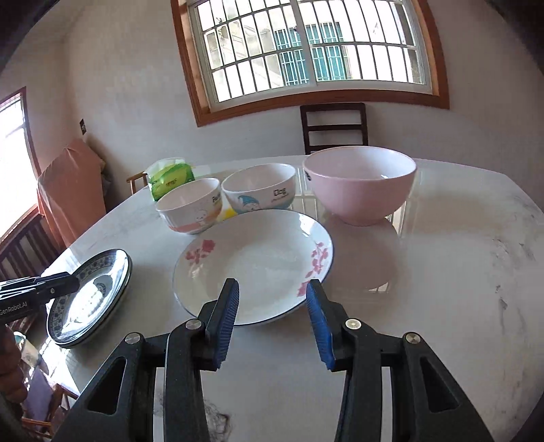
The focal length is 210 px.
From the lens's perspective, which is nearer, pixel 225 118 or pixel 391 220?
pixel 391 220

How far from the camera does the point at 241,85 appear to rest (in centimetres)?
115.2

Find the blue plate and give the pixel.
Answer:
(91, 292)

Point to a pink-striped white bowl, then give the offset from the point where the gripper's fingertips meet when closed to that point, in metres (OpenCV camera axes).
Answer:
(190, 207), offset (-0.111, -0.068, 0.140)

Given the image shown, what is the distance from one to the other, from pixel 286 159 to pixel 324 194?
0.375m

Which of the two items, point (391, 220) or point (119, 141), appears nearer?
point (391, 220)

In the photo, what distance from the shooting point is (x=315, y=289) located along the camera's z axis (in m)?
0.103

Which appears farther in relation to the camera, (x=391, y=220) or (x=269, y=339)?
(x=391, y=220)

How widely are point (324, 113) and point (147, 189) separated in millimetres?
897

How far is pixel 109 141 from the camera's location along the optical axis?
1502 mm

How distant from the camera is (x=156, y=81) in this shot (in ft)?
3.446

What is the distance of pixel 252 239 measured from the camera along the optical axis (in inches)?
10.49

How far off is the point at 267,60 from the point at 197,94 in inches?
19.43

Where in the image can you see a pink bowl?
(360, 183)

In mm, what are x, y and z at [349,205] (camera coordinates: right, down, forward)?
(84, -27, 213)

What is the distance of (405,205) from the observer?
277mm

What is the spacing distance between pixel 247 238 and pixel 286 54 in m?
1.283

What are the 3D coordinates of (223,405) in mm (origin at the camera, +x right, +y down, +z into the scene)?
(-35, 128, 111)

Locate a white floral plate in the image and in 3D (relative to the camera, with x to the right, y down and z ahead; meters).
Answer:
(255, 261), at (-0.019, 0.036, 0.242)

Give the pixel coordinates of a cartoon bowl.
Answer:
(258, 187)

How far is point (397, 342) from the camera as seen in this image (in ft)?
0.210

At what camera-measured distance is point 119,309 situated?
20.2 centimetres
